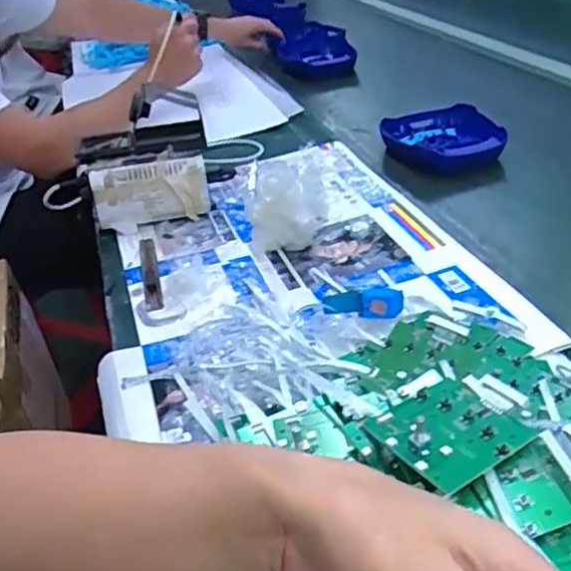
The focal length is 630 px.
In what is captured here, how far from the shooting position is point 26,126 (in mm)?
1090

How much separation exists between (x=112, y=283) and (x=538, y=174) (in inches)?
24.73

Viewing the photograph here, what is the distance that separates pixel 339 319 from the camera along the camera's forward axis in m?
0.618

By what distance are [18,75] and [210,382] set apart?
1845mm

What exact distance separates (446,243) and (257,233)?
0.225 metres

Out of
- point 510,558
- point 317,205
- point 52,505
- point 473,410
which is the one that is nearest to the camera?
point 510,558

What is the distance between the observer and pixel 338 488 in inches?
8.41

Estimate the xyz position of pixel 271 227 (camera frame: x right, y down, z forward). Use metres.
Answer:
(-0.016, -0.069, 0.740)

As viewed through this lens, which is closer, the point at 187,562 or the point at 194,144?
the point at 187,562

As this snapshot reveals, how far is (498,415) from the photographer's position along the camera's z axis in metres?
0.398

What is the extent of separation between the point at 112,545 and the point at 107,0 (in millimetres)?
1679

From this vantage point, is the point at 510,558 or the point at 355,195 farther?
the point at 355,195

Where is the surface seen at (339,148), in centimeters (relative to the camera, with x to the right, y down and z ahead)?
(8.6, -21.7, 98.4)

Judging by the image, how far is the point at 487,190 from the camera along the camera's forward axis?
898 millimetres

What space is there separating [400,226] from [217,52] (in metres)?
0.941

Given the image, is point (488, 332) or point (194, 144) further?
point (194, 144)

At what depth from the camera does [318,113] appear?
4.317 ft

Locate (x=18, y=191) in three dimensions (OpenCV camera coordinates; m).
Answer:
(-0.540, -0.191, 1.292)

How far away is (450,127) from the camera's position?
3.284 ft

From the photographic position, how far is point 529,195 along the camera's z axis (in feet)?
2.891

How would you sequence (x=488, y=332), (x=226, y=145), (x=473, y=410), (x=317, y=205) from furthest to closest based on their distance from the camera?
(x=226, y=145)
(x=317, y=205)
(x=488, y=332)
(x=473, y=410)

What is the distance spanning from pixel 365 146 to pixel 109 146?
0.412 m

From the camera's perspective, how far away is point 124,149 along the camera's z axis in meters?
0.830
